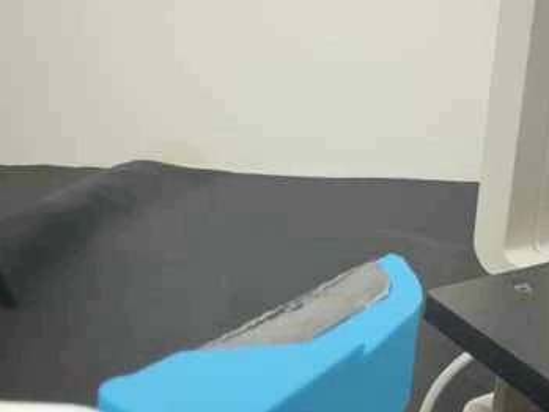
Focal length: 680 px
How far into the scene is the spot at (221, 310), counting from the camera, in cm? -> 55.7 cm
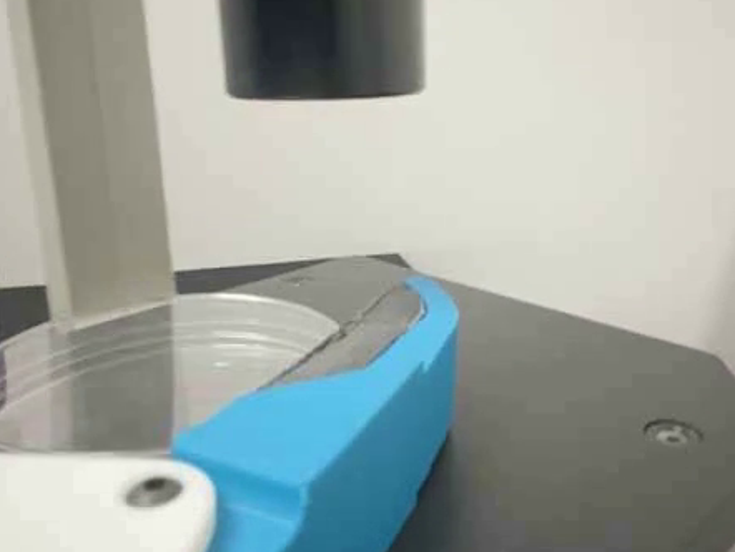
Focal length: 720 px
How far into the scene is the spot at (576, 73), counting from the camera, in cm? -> 65.8 cm
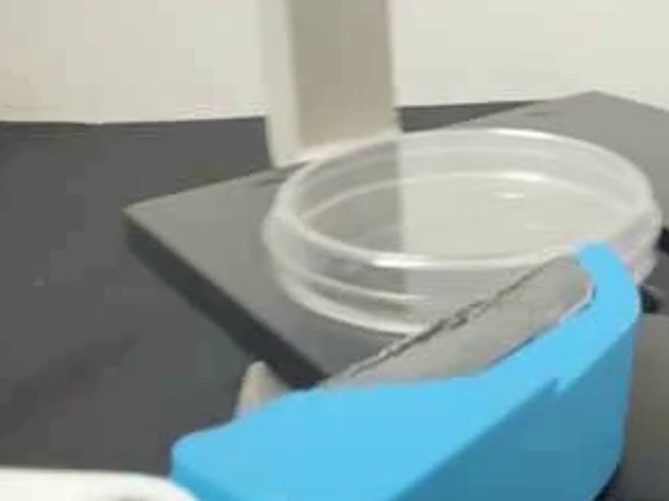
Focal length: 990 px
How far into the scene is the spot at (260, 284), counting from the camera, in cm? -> 22.5 cm
